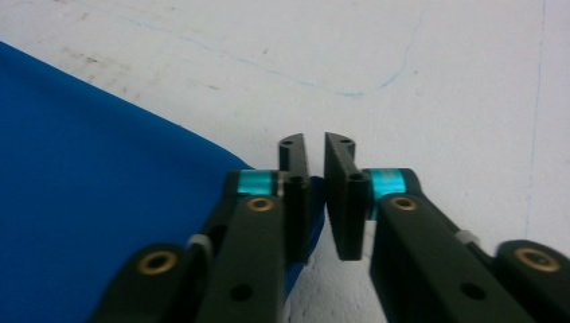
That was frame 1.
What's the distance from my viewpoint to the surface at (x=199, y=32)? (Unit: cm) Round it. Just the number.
18
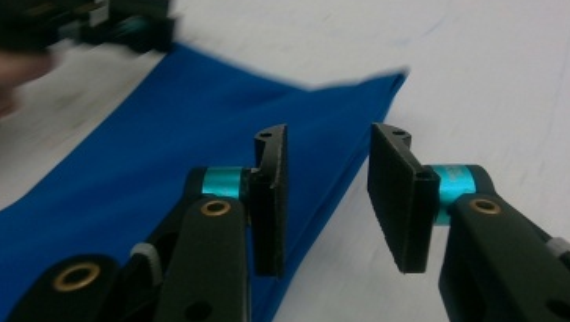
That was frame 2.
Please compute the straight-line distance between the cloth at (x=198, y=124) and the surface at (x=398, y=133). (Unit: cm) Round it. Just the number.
14
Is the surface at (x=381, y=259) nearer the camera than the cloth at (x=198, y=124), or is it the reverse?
surface at (x=381, y=259)
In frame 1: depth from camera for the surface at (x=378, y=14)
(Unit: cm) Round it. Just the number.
19
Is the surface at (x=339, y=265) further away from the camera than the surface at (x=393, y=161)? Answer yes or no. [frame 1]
No.
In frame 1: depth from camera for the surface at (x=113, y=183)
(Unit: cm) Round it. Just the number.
13
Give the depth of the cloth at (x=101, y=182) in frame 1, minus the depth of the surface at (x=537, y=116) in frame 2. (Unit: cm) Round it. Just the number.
-4
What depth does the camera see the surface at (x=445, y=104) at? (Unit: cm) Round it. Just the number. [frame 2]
18
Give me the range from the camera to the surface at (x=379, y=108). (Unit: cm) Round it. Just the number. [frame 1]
15
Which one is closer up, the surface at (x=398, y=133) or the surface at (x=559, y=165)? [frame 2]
surface at (x=398, y=133)
